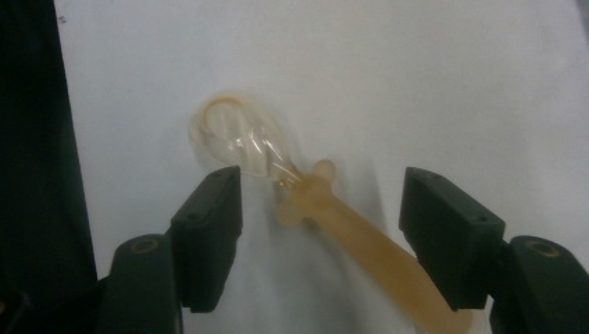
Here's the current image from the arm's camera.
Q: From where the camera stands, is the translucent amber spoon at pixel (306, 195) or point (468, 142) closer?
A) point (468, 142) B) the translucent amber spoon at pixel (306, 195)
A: B) the translucent amber spoon at pixel (306, 195)
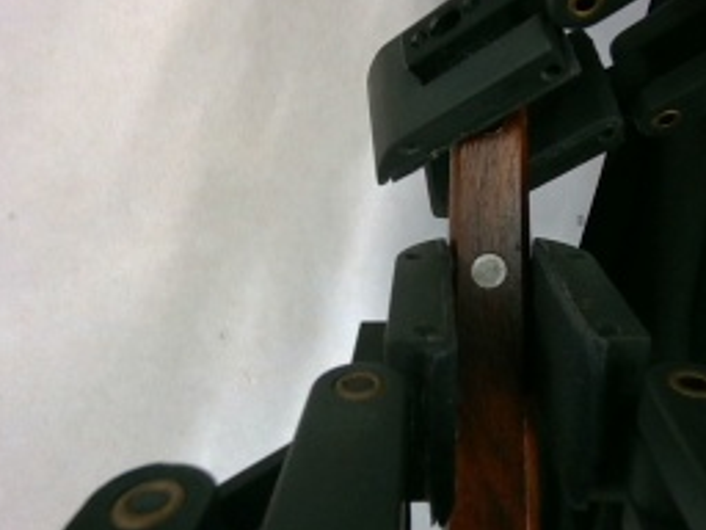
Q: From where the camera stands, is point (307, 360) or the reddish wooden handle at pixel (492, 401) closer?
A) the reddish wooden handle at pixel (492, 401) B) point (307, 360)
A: A) the reddish wooden handle at pixel (492, 401)
